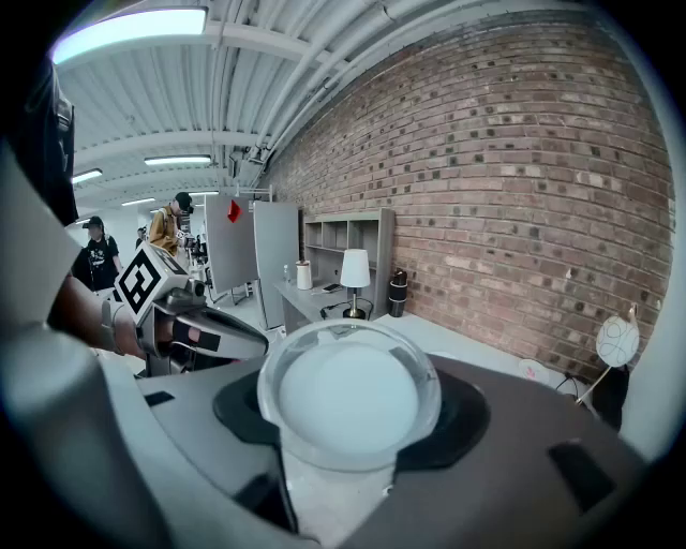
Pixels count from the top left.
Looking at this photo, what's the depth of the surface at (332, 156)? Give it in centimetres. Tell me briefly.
The surface at (332, 156) lies at roughly 124.4 cm from the camera.

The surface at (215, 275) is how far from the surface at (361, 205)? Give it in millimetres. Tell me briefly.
The real-world distance between the surface at (361, 205) and the surface at (215, 275) is approximately 1313 mm.

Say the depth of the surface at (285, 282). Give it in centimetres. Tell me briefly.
The depth of the surface at (285, 282) is 132.2 cm.

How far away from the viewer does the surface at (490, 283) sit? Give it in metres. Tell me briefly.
The surface at (490, 283) lies at roughly 0.562 m from the camera.

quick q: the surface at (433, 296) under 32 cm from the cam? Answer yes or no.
No.

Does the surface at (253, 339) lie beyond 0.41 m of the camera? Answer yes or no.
No.

